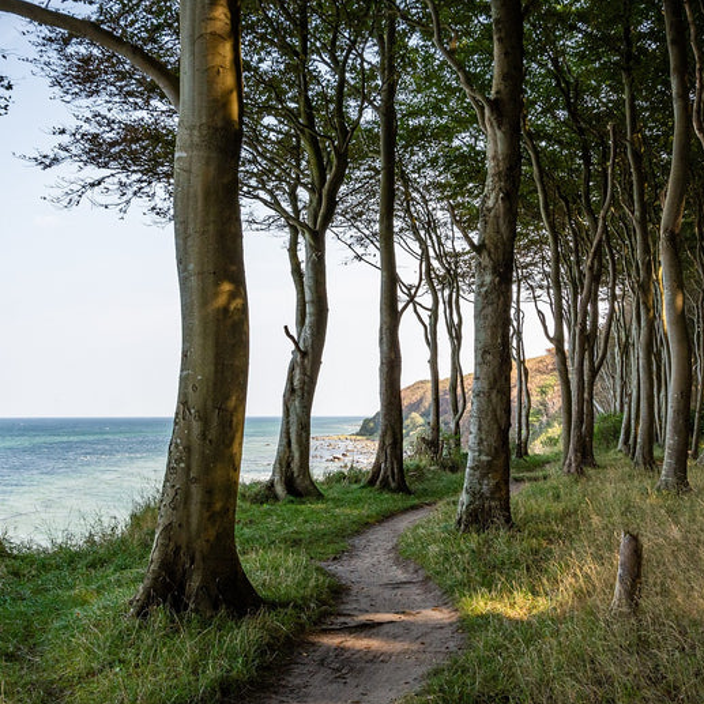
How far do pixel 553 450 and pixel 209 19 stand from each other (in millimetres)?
27943

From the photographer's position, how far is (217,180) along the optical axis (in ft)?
18.6

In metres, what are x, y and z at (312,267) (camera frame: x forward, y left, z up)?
(13.34, 0.87, 1.90)

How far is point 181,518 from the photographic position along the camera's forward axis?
540 centimetres

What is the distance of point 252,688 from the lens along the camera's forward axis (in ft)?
14.3

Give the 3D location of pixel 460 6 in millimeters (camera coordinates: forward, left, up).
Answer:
(12177, -2285, 7140)

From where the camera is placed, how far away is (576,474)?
45.6 feet

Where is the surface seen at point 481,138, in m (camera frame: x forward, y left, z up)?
(16.37, -3.68, 6.00)

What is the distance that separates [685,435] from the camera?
983cm

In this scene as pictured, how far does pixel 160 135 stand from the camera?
13.6 metres

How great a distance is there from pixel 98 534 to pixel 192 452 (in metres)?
6.12

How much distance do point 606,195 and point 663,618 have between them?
469 inches

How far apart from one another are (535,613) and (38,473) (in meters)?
38.5

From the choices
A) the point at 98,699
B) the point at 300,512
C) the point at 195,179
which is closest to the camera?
the point at 98,699

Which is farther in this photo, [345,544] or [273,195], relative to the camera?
[273,195]

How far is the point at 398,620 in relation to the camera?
575 cm

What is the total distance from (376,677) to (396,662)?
29 cm

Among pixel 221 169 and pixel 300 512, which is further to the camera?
pixel 300 512

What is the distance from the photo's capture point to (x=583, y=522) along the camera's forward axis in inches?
314

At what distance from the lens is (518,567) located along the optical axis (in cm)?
647

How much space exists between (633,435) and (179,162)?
61.4 ft

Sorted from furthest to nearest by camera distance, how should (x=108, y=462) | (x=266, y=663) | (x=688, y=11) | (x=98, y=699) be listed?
(x=108, y=462), (x=688, y=11), (x=266, y=663), (x=98, y=699)

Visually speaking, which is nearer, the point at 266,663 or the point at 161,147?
the point at 266,663
